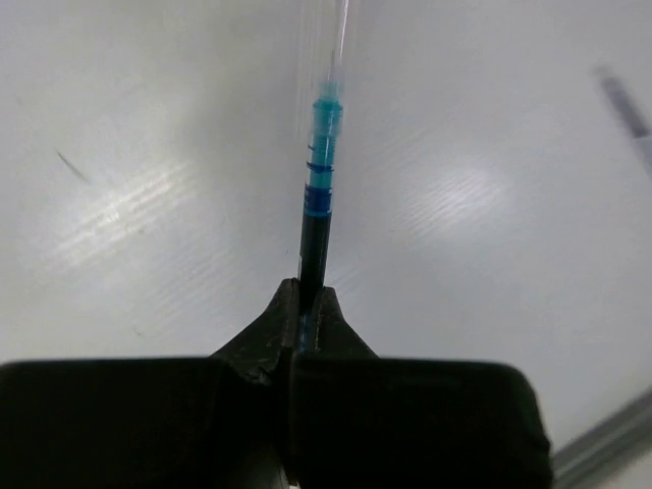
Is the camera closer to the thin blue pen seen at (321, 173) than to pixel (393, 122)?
Yes

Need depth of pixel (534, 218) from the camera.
Looking through the camera, pixel (534, 218) is about 0.258 meters away.

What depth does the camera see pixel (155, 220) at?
Relative to the camera, pixel (155, 220) sits at a depth of 0.205 meters.

